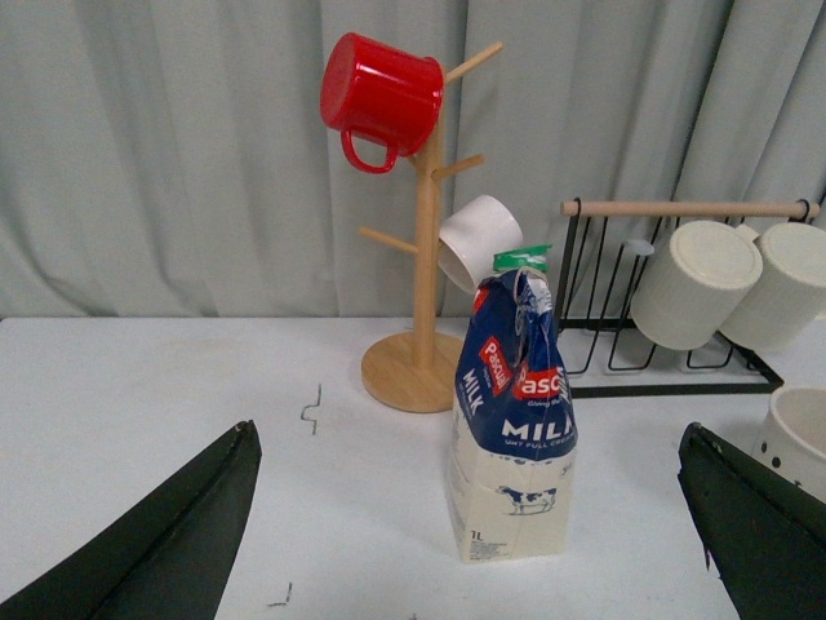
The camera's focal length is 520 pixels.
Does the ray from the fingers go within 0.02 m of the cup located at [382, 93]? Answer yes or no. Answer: no
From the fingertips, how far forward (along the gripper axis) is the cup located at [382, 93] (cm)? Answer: 30.6 cm
